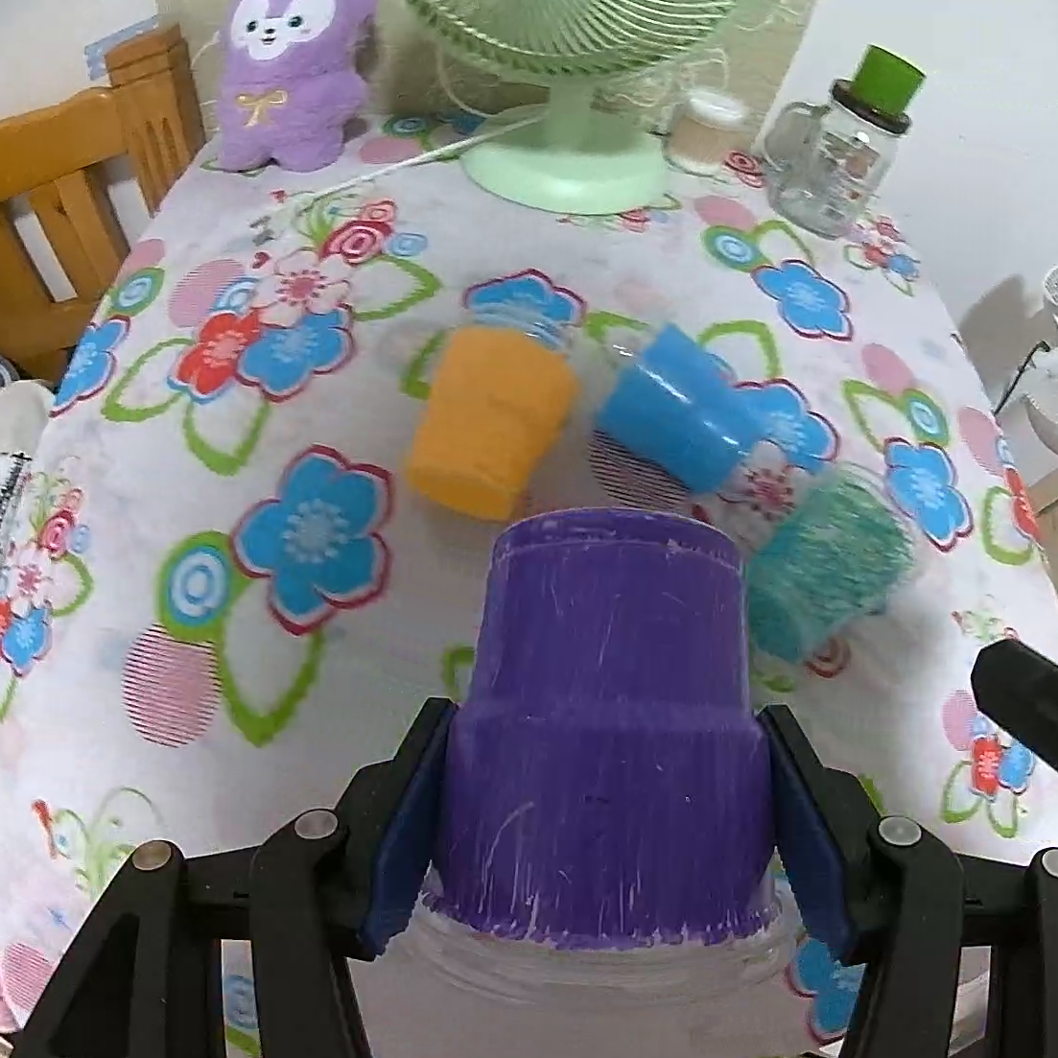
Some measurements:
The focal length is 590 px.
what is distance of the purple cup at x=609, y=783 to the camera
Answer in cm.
8.2 cm
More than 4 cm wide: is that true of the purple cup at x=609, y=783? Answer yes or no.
Yes
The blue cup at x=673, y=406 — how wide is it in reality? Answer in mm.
70 mm
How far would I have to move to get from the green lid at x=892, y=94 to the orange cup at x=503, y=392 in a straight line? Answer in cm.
40.6 cm
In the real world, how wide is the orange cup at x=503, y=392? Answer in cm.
6.0 cm
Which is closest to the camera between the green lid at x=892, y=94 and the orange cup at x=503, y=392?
The orange cup
